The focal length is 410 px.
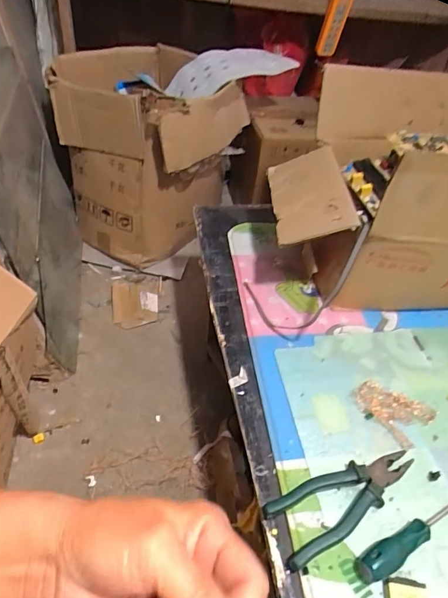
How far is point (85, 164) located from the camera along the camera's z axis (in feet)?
3.409

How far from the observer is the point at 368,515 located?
488 millimetres

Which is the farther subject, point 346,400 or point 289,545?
point 346,400

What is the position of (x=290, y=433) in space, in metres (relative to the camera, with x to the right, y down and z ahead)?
(0.090, 0.179, 0.556)

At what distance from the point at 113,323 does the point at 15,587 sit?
0.842m

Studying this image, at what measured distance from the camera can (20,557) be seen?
0.725ft

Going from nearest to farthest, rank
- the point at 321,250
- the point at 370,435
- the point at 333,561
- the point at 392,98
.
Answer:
the point at 333,561
the point at 370,435
the point at 321,250
the point at 392,98

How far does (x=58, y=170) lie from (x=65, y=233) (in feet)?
0.582

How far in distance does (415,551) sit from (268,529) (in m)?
0.164

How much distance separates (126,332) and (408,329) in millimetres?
644

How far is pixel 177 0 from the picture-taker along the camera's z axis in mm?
1182

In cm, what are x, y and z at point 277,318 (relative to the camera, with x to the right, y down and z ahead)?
(9.2, 3.3, 70.1)

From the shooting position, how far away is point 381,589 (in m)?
0.432

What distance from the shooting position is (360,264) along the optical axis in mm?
651

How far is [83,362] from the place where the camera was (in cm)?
96.0

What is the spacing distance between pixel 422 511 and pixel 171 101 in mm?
877

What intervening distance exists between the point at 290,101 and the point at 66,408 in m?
1.234

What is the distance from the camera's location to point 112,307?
107.5 cm

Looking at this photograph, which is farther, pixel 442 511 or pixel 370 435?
pixel 370 435

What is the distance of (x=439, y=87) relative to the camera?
2.746 feet

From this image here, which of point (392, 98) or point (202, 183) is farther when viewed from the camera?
point (202, 183)

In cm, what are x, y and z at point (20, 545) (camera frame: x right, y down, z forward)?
(-10.8, 13.0, 22.2)

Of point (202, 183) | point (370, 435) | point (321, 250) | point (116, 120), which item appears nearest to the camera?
point (370, 435)
